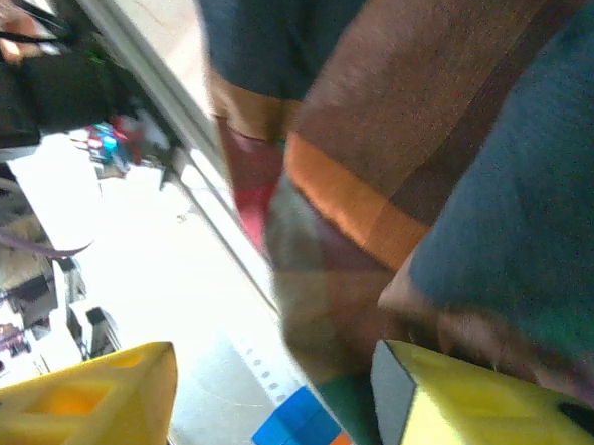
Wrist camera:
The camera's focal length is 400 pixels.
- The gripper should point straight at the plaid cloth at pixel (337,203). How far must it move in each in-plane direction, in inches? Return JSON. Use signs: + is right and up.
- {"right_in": 0.9, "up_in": 0.4}
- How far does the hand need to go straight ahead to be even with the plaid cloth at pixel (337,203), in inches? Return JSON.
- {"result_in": 2.6}
